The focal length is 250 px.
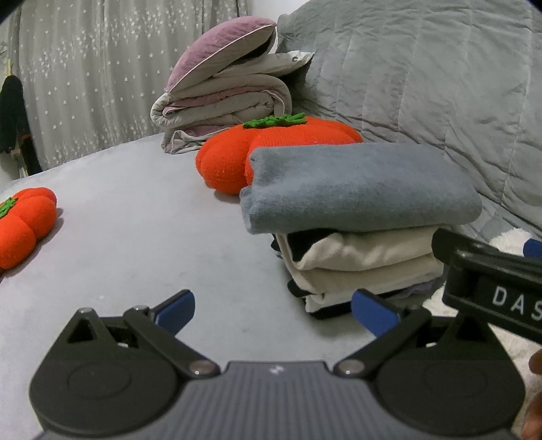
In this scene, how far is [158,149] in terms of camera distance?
943mm

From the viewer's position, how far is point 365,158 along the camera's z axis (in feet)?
0.850

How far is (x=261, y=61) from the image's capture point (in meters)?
0.764

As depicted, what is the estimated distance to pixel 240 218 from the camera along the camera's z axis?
1.473 ft

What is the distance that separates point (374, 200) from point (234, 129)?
43.3 cm

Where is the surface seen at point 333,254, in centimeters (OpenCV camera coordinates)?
(4.6, 1.7, 20.2)

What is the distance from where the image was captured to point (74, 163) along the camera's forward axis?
1027mm

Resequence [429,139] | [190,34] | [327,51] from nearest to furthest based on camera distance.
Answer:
[429,139]
[327,51]
[190,34]

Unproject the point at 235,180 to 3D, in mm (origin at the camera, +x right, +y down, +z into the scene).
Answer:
(-77, -98, 458)

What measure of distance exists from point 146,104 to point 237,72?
1640mm

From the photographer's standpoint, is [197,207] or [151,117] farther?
[151,117]

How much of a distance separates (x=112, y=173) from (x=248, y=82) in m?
0.593

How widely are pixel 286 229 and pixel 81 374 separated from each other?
0.556 feet

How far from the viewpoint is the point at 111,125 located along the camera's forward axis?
1.818 m

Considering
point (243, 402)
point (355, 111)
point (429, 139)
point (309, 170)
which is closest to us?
point (243, 402)

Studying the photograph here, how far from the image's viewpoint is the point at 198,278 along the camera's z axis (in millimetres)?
336

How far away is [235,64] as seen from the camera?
28.94 inches

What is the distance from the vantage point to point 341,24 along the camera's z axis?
24.34 inches

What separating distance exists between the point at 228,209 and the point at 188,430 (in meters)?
0.457

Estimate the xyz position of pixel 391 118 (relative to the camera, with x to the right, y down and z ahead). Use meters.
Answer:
(0.263, -0.263, 0.495)

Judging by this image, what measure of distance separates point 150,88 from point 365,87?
2.072 meters

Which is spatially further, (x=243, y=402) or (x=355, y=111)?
(x=355, y=111)
